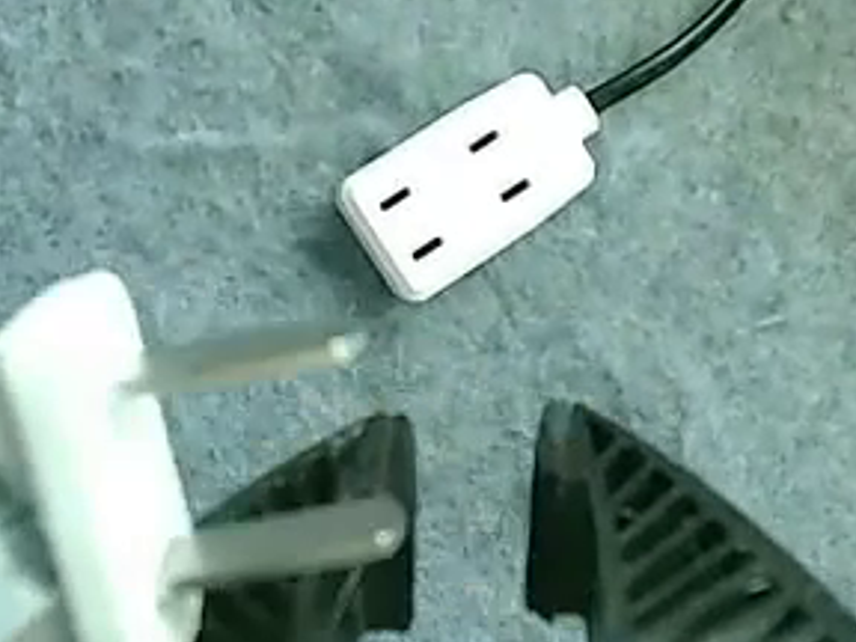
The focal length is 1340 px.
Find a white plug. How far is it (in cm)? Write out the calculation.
Pixel: (497, 164)
Endpoints: (367, 252), (587, 105)
Apparent size = √((587 − 367)² + (252 − 105)²) = 265 px
True size ≈ 5.7 cm
Distance = focal length × true size ÷ apparent size = 1340 × 5.7 ÷ 265 = 28.8 cm
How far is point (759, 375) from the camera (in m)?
0.30
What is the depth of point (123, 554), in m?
0.08
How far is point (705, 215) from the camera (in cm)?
30.6
